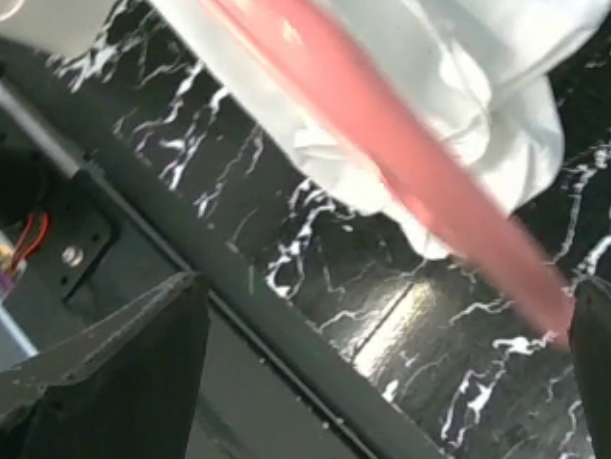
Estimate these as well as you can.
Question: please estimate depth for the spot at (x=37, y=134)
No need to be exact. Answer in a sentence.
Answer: The spot at (x=37, y=134) sits about 65 cm away.

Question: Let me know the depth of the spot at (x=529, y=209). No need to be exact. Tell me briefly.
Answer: 45 cm, roughly.

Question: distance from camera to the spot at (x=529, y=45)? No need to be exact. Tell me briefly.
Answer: 44 cm.

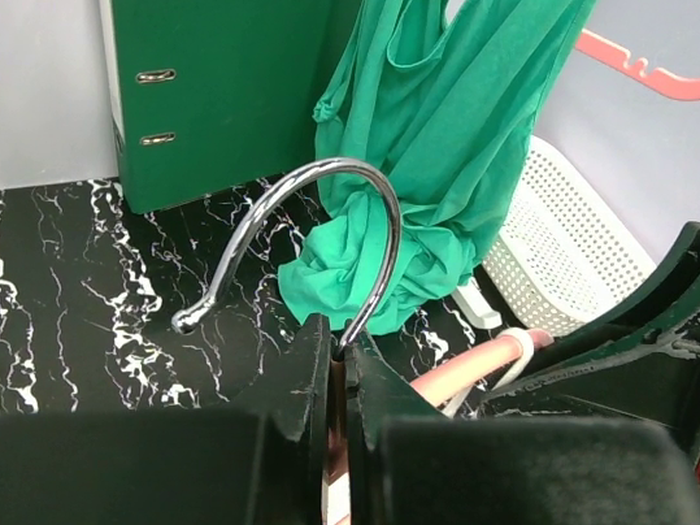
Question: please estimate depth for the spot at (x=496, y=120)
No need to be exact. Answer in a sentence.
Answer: The spot at (x=496, y=120) sits about 50 cm away.

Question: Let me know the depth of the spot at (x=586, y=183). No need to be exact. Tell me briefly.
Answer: 82 cm, roughly.

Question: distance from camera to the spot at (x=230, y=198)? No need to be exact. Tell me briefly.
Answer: 70 cm.

